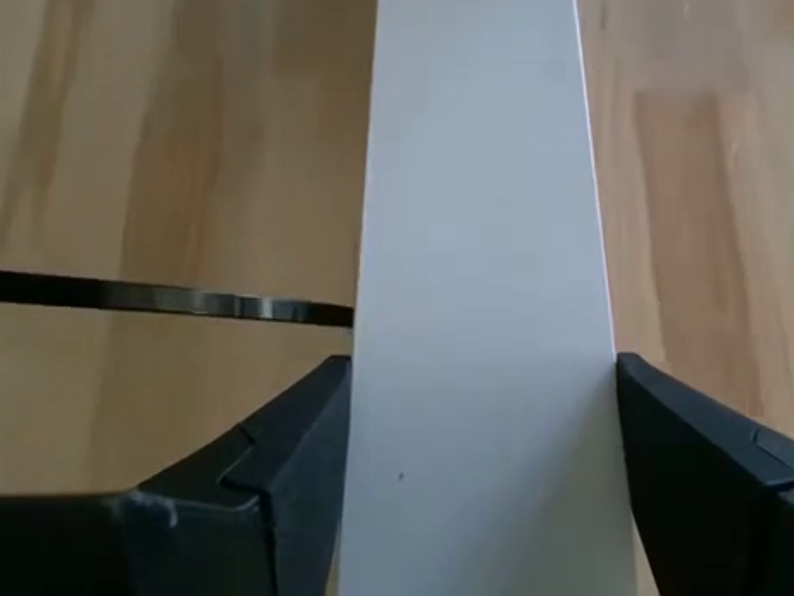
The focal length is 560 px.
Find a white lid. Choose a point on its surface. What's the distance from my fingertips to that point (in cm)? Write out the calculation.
Where the fingertips would meet: at (483, 383), depth ≈ 10.9 cm
White lid: at (477, 271), depth ≈ 11.3 cm
Ahead = object depth - fingertip depth = 11.3 - 10.9 = 0.4 cm
Right of the fingertips ≈ -0.1 cm
Down from the fingertips ≈ -2.2 cm
Total distance = sqrt(ahead^2 + right^2 + down^2) = sqrt(0.4^2 + (-0.1)^2 + (-2.2)^2) = 2.2 cm
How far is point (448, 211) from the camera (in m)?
0.12
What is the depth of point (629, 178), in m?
0.20
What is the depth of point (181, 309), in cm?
18.2
